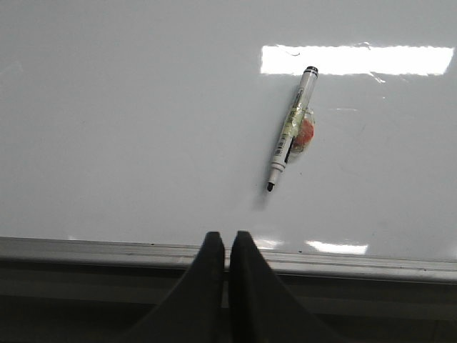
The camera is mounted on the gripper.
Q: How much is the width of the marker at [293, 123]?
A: 1.6cm.
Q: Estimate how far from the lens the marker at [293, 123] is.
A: 33.9cm.
